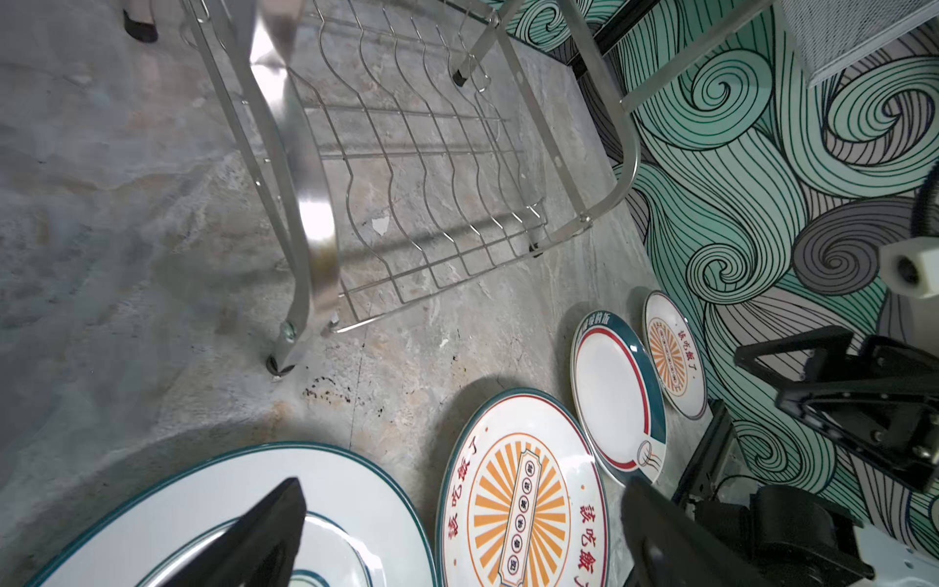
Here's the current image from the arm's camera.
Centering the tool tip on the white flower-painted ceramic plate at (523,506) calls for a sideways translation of 5.6 cm right.
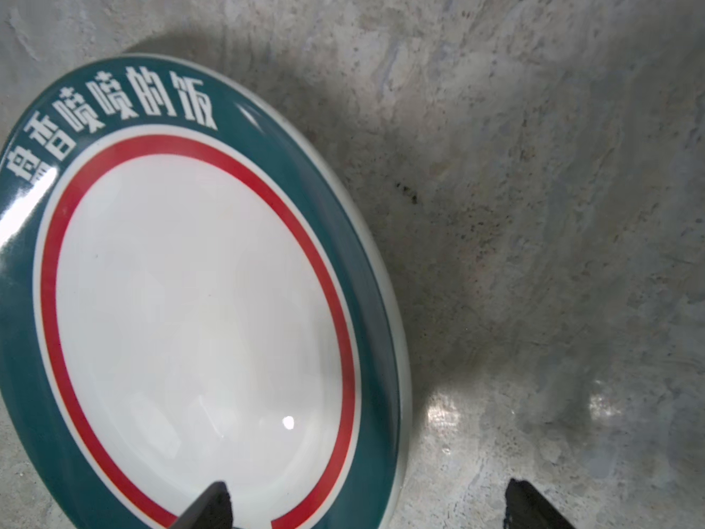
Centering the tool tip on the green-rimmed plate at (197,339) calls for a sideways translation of 6.6 cm left.
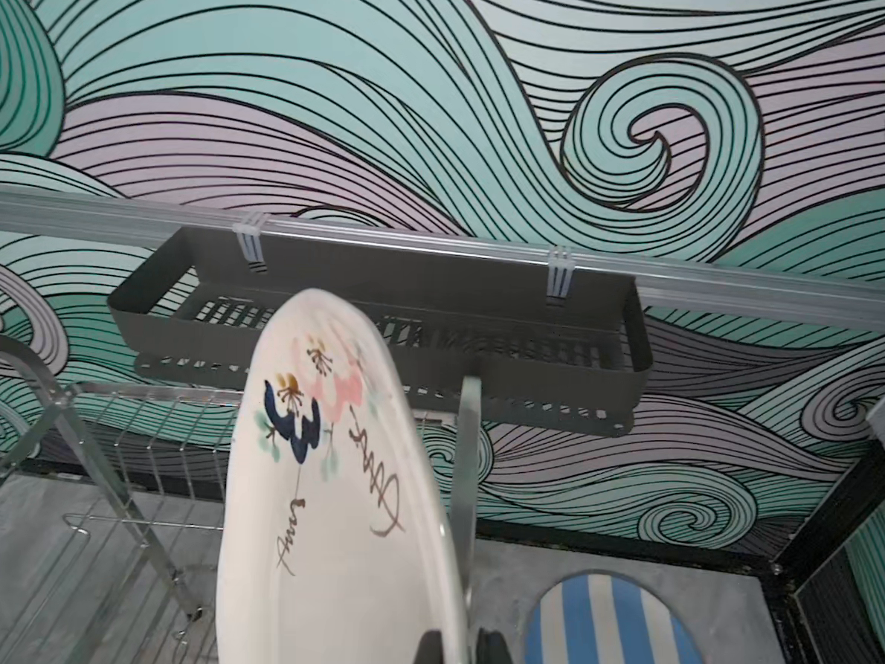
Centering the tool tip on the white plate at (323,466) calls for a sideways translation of 4.4 cm left.
